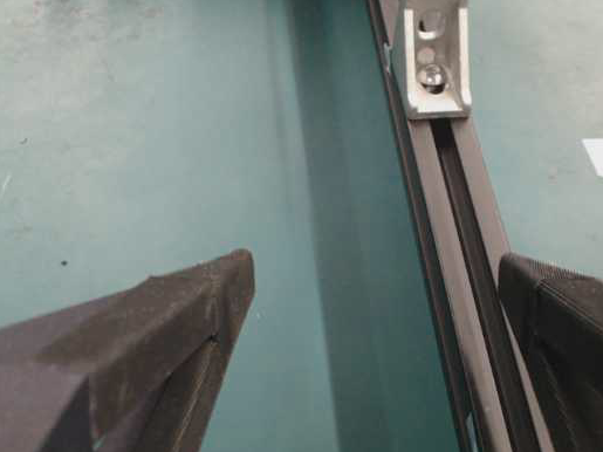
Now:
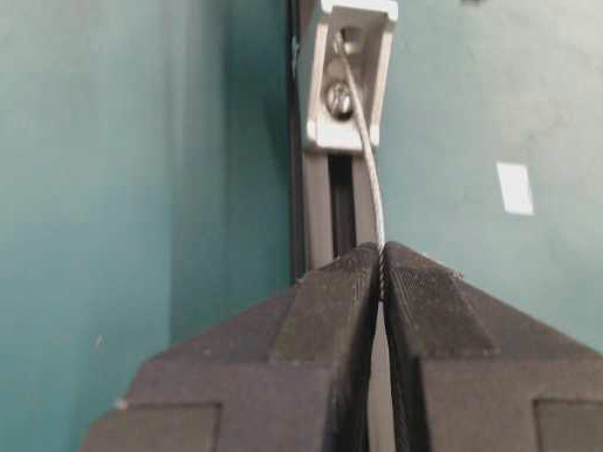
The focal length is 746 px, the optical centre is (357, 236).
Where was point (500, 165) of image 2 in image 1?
[585, 140]
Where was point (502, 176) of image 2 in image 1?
[589, 148]
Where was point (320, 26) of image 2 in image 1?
[405, 10]
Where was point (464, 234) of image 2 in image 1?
[564, 199]
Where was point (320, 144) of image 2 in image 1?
[421, 110]
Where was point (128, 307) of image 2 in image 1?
moved
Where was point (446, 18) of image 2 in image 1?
[510, 34]
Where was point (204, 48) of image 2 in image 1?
[306, 84]
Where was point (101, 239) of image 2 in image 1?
[244, 236]
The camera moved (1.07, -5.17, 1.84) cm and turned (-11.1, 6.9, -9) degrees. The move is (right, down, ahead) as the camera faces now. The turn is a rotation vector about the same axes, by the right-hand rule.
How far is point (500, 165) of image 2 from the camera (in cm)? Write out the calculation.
Same point in image 1: (585, 140)
Lens distortion: small
Without the rotation = (585, 140) rotated by (11.1, -6.9, 9) degrees = (521, 24)
Parallax in y = 24 - 165 = -141 px
Pixels from centre = 24 - 236 = -212 px
Depth = (focal length * move down - pixels from centre * move ahead) / parallax = (746 * (-5.17) - (-212) * 1.84) / (-141) = (-3856.82 - (-390.08)) / (-141) = -3466.74 / (-141) = 24.6 cm
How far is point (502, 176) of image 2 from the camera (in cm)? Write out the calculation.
Same point in image 1: (589, 148)
Lens distortion: small
Without the rotation = (589, 148) rotated by (11.1, -6.9, 9) degrees = (523, 33)
Parallax in y = 33 - 176 = -143 px
Pixels from centre = 33 - 236 = -203 px
Depth = (focal length * move down - pixels from centre * move ahead) / parallax = (746 * (-5.17) - (-203) * 1.84) / (-143) = (-3856.82 - (-373.52)) / (-143) = -3483.3 / (-143) = 24.4 cm
